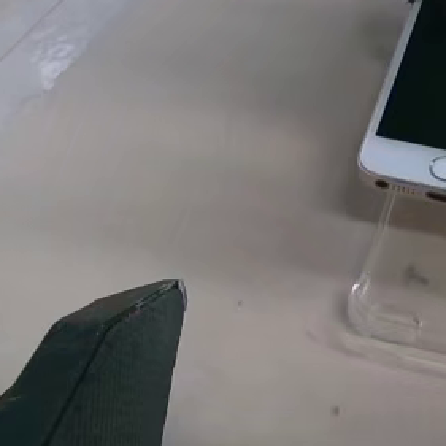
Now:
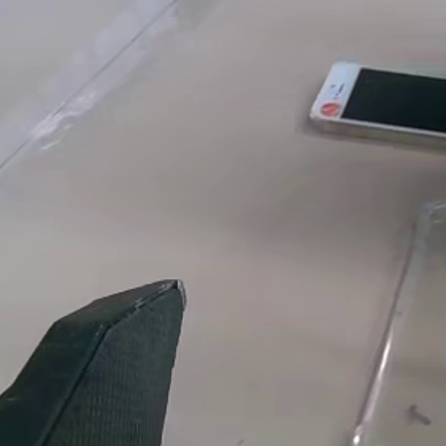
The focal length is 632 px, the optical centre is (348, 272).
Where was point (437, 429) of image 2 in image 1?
[434, 288]
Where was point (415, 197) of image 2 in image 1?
hidden
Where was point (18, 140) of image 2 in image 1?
[19, 33]
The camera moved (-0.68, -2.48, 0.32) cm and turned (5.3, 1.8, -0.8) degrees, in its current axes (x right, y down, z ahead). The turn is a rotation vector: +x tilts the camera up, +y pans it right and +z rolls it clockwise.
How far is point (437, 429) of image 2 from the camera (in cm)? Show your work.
Same point in image 1: (434, 288)
Lens distortion: small
With the camera's turn undone = (434, 288) rotated by (-5.3, -1.8, 0.8) degrees = (414, 348)
Shift in y = 348 - 429 = -81 px
Pixels from centre = 348 - 272 = 76 px
Depth = (focal length * move down - pixels from centre * move ahead) / shift = (632 * (-2.48) - 76 * 0.32) / (-81) = (-1567.36 - 24.32) / (-81) = -1591.68 / (-81) = 19.7 cm
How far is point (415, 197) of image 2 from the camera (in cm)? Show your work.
Same point in image 1: hidden, so can't triangulate
Estimated depth ≈ 27.3 cm
